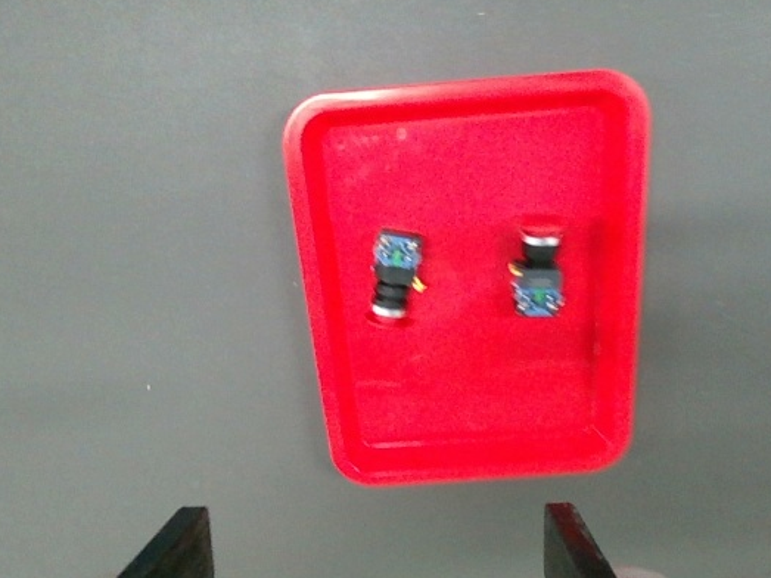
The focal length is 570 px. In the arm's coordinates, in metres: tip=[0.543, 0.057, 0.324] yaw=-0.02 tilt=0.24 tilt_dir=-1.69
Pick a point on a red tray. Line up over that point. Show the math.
Red tray: pixel (468, 390)
Spot straight below the gripper: (410, 279)
Gap right in the image ≈ 0.047 m
Gap up in the image ≈ -0.108 m
Image right, in the arm's axes = (cos(yaw), sin(yaw)) = (cos(-0.02), sin(-0.02)) = (1.000, -0.020)
Image up, in the arm's axes = (-sin(yaw), cos(yaw)) = (0.020, 1.000)
Move = gap right × image right + gap up × image up = 0.047 × (1.000, -0.020) + (-0.108) × (0.020, 1.000) = (0.045, -0.109) m
Target = tip + move = (0.543, 0.057) + (0.045, -0.109) = (0.588, -0.052) m
Distance to move = √(0.045² + (-0.109)²) = 0.118 m
Already lined up (within 0.02 m)? 0.118 ≥ 0.02, so no
